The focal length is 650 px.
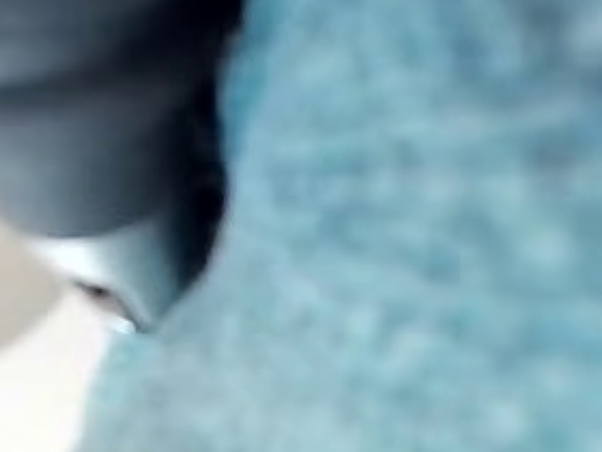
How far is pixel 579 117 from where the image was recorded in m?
0.088

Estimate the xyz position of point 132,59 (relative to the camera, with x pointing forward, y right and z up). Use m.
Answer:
(0.081, -0.021, 0.021)

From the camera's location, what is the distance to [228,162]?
8.2cm

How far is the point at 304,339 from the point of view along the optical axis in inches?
2.51

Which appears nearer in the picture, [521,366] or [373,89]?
[373,89]

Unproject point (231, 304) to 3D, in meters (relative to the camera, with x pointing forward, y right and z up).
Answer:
(0.079, -0.008, -0.009)

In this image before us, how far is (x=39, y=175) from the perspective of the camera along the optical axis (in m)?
0.092

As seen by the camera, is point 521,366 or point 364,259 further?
point 521,366

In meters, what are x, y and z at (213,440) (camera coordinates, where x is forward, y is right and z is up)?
(0.085, -0.011, -0.027)

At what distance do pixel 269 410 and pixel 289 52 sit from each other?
0.130 feet

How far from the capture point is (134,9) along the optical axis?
0.075 m

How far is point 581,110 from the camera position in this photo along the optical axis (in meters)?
0.085

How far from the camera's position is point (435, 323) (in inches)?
4.26

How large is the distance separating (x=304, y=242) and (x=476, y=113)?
46 mm

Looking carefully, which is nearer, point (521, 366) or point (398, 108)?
point (398, 108)

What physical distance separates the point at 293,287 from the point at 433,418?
53 millimetres

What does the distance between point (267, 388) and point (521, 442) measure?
43 millimetres

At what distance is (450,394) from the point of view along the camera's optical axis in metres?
0.103

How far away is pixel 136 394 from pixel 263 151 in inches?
2.23

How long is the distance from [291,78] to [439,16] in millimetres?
15

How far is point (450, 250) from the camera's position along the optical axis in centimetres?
10.4
